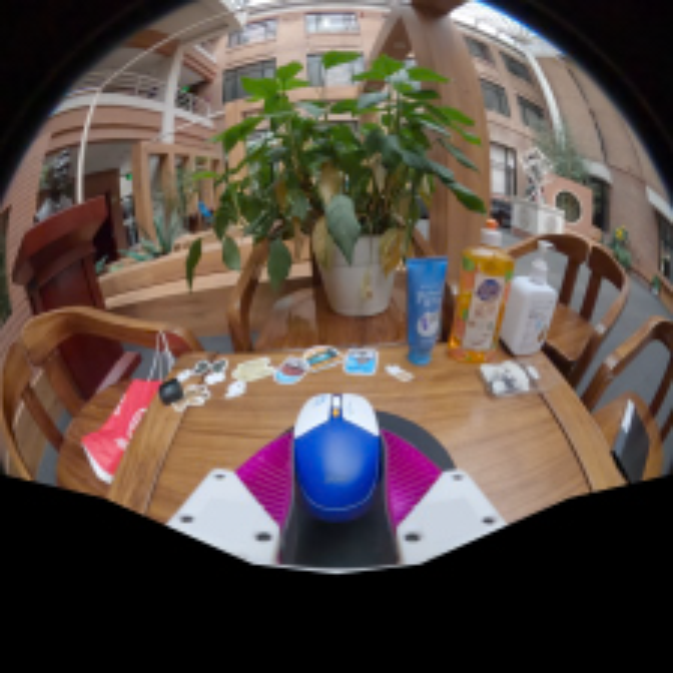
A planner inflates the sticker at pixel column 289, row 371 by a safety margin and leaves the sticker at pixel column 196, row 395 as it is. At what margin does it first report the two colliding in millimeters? roughly 101 mm
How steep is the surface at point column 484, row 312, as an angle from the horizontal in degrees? roughly 90 degrees
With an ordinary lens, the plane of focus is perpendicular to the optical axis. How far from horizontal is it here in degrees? roughly 58 degrees
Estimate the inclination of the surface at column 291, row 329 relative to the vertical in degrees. roughly 88 degrees
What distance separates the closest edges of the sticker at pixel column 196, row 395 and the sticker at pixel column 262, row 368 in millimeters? roughly 44 mm
